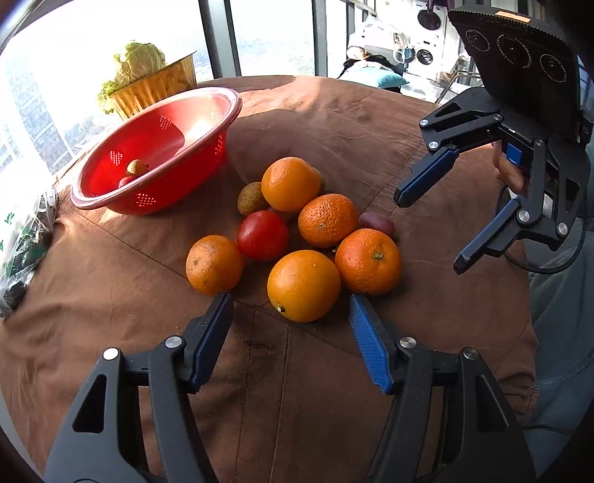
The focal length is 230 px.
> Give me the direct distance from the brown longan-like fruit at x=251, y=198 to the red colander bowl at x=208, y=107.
6.2 in
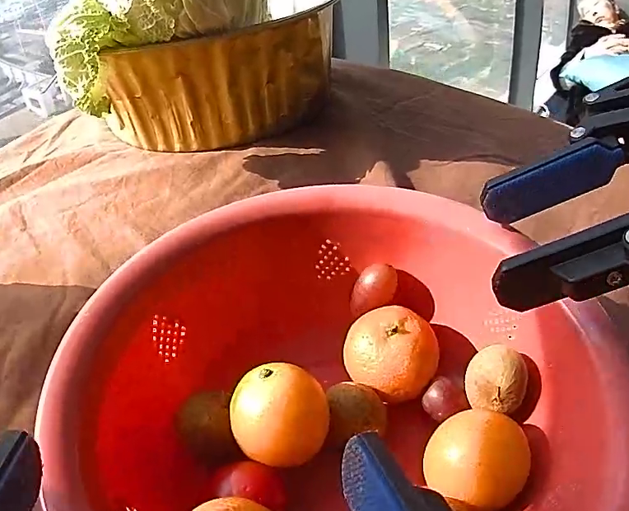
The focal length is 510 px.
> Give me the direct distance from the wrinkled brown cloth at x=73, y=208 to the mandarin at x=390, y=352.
9.5 in
